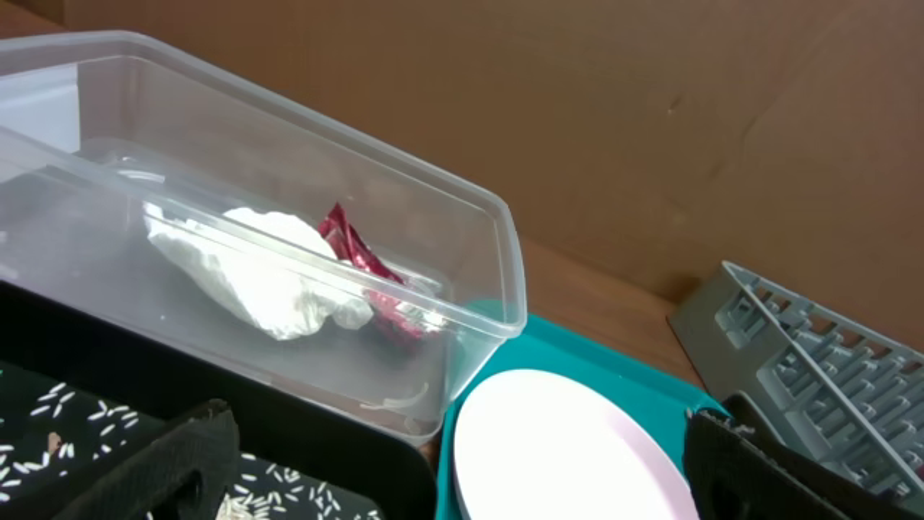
In this image, is the red wrapper at (396, 322) less than 0.07 metres from the tips of the fingers? Answer: No
How much approach distance remains between the fingertips and the plate at (556, 455)? Answer: 0.163 metres
how far left-right is the plate at (556, 455) relative to the hand Answer: Right: 0.065 metres
